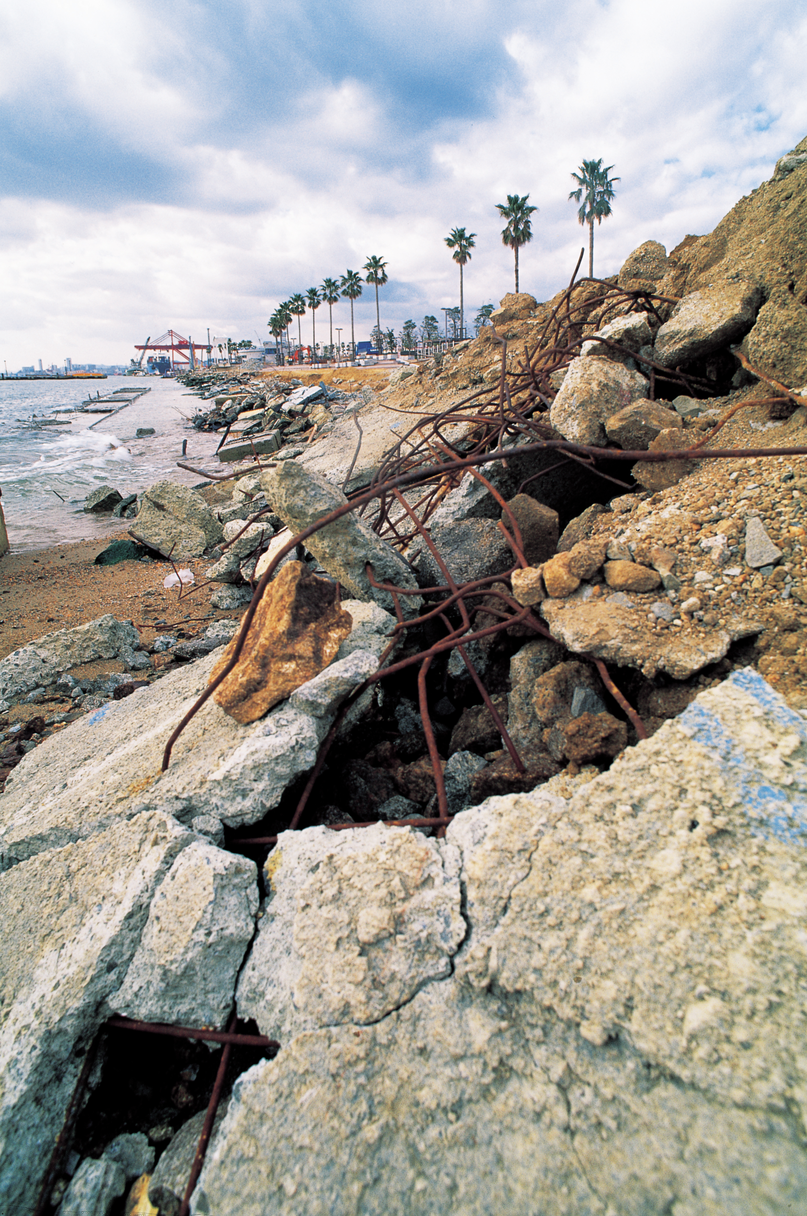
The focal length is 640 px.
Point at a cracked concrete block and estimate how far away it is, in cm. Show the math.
Location: (349, 927)
Opposite edges: (242, 1014), (453, 846)
Size in the image = √((453 − 242)² + (1014 − 846)²) = 270 px
Physical size ≈ 37.3 cm
Depth = focal length × physical size ÷ size in the image = 640 × 37.3 ÷ 270 = 88.4 cm
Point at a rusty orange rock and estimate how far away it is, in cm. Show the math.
Location: (283, 643)
Opposite edges: (230, 715), (328, 581)
Size in the image = √((328 − 230)² + (715 − 581)²) = 166 px
Physical size ≈ 34.7 cm
Depth = focal length × physical size ÷ size in the image = 640 × 34.7 ÷ 166 = 133.8 cm
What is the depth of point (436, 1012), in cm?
80.5
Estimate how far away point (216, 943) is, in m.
0.941
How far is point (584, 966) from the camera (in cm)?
77.2
